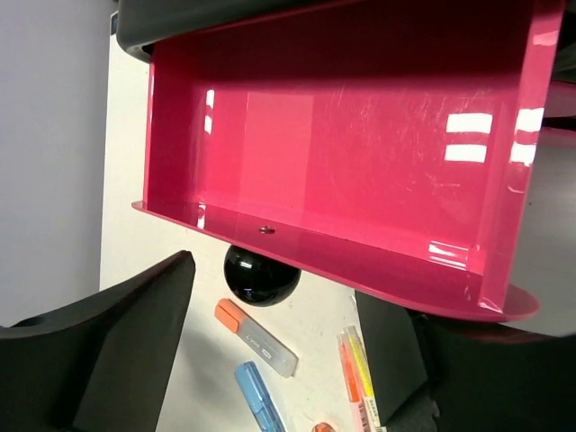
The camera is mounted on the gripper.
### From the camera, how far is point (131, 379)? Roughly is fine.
Around 9 cm

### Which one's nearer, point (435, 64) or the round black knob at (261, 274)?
Point (435, 64)

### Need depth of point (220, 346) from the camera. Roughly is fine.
Around 42 cm

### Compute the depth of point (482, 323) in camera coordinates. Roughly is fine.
Around 8 cm

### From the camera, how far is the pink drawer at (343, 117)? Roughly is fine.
Around 13 cm

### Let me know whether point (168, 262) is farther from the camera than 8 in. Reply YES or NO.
NO

